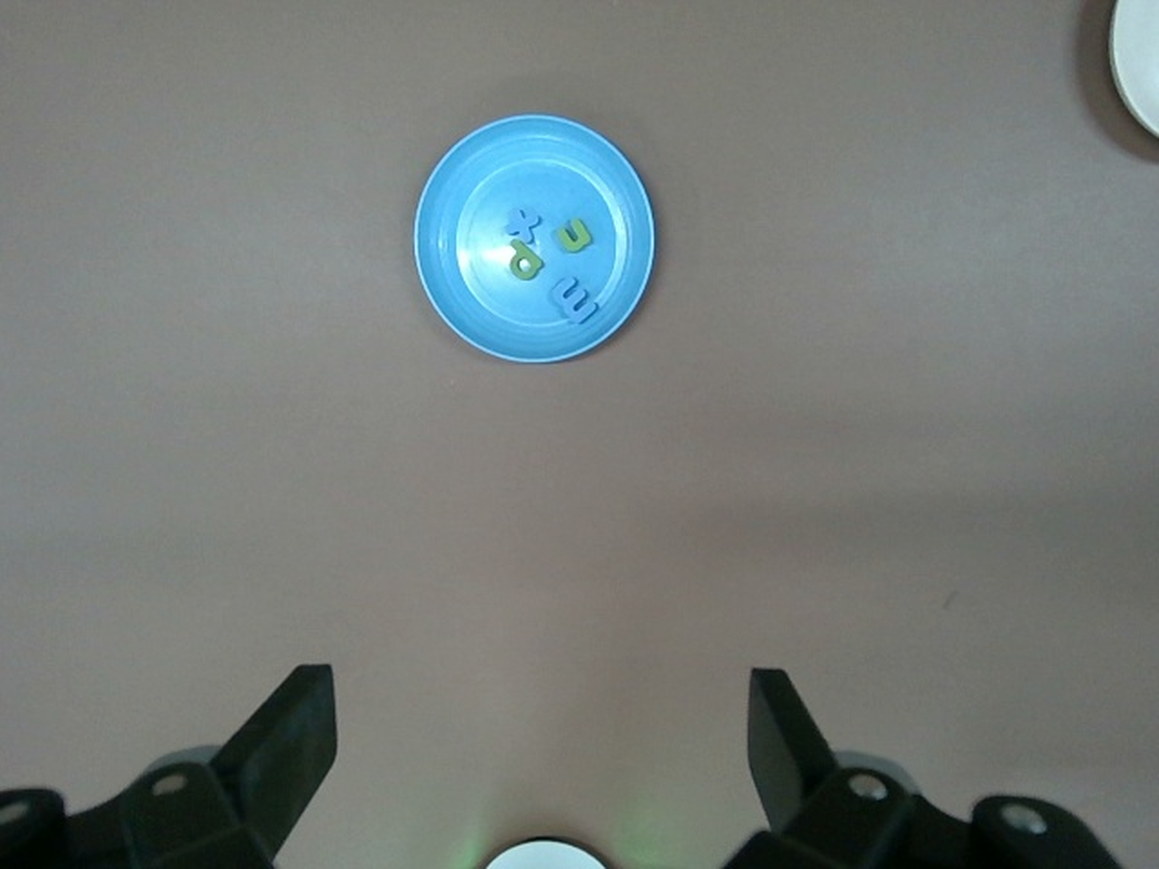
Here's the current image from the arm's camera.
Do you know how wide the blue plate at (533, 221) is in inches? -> 7.8 inches
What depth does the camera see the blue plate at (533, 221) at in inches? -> 23.4 inches
